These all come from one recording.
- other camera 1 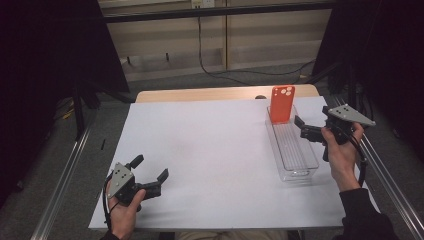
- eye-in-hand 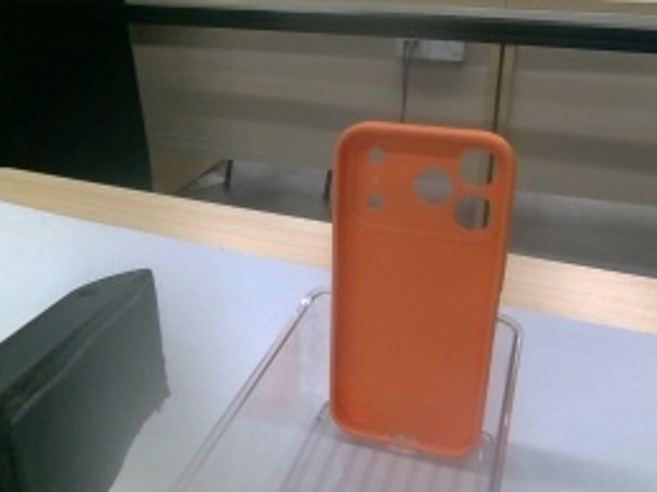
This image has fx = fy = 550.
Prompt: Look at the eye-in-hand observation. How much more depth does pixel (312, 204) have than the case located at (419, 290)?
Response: 1.826 m.

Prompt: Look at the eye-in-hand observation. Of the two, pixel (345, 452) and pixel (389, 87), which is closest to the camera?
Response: Pixel (345, 452), it seems.

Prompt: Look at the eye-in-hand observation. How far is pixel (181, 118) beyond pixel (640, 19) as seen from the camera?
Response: Estimated 0.855 m.

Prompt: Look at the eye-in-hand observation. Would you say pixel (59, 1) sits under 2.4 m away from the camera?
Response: Yes

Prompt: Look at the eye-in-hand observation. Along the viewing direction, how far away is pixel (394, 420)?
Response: Roughly 0.268 m.

